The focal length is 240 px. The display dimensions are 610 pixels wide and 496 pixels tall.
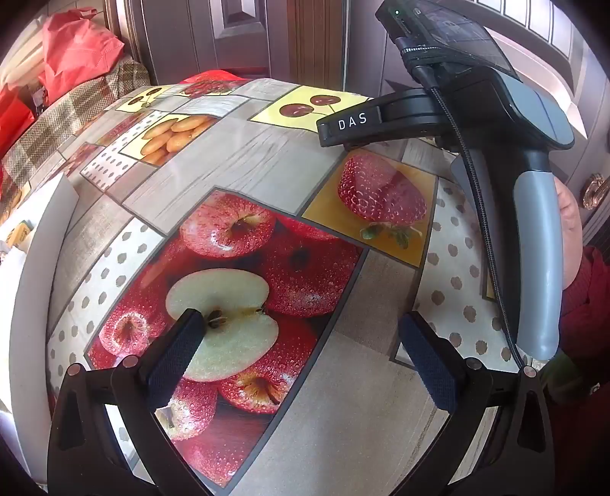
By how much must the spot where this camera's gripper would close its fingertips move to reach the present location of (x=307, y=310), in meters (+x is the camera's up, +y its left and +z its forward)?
(0.004, -0.003, -0.014)

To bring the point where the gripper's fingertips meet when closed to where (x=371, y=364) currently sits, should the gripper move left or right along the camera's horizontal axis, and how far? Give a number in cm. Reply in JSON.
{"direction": "right", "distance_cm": 3.4}

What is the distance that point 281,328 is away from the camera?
111mm

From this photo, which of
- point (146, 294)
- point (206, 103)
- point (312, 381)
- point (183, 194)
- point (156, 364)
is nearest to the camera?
point (156, 364)

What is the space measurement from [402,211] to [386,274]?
0.173 ft

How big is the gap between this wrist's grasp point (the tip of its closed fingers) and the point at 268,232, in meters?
0.052

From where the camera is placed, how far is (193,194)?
16.6cm

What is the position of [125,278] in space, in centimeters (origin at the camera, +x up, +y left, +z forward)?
(-1.9, 11.9, 12.5)

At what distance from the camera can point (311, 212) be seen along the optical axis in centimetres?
15.1

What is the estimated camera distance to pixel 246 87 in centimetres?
28.6

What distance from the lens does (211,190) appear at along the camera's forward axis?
0.167 meters

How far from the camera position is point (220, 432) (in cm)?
8.0

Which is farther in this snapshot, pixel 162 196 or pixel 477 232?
pixel 162 196

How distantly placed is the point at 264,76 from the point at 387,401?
29.47 inches

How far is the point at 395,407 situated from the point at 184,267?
138 millimetres

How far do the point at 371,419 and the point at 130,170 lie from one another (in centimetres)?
29.7

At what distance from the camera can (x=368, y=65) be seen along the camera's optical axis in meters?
0.385

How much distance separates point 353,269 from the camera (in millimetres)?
129

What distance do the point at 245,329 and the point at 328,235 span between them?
2.87 inches

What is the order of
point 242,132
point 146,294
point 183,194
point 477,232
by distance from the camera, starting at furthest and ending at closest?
point 242,132, point 183,194, point 477,232, point 146,294

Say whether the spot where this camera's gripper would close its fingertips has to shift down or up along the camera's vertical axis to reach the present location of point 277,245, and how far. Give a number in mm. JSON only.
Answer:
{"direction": "up", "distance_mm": 38}

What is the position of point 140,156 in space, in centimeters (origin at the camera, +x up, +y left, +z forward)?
(10.9, 18.8, 21.1)

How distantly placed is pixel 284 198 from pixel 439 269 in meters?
0.112

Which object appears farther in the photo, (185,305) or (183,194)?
(183,194)

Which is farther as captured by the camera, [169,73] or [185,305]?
[169,73]

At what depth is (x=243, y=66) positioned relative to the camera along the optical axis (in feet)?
1.774

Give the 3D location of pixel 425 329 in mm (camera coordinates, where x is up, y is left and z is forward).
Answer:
(-34, -53, 87)
